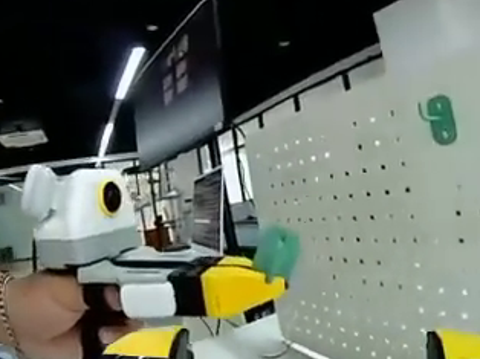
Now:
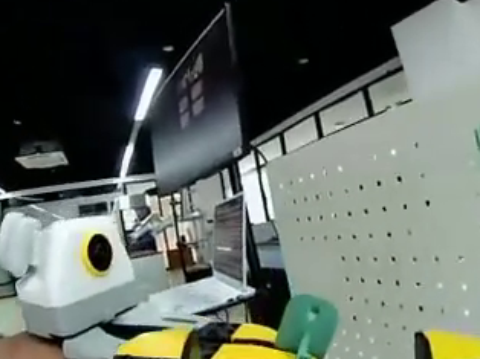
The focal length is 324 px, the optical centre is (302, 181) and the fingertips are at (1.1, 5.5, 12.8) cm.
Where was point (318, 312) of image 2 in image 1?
[285, 241]
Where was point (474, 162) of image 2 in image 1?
[422, 132]
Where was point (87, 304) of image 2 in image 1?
[99, 240]
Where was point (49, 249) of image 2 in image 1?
[71, 192]
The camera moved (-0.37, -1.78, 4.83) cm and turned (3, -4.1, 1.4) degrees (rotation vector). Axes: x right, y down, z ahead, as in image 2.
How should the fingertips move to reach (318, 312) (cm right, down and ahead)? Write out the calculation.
Match in image 1: (285, 241)
Lens distortion: too large to triangulate
Depth by eye ≈ 16.6 cm
Right of the camera ≈ 0.9 cm
Down from the camera ≈ 7.1 cm
Offset = (right, down, depth) − fingertips = (0.9, 7.1, 16.6) − (1.1, 5.5, 12.8) = (-0.2, 1.6, 3.8) cm
Between the fingers? no
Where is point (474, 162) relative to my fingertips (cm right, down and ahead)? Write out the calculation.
Match in image 1: (422, 132)
Lens distortion: too large to triangulate
Depth by eye ≈ 23.0 cm
Right of the camera ≈ 13.6 cm
Down from the camera ≈ -1.5 cm
Offset = (right, down, depth) − fingertips = (13.6, -1.5, 23.0) − (1.1, 5.5, 12.8) = (12.5, -7.0, 10.2) cm
Between the fingers? no
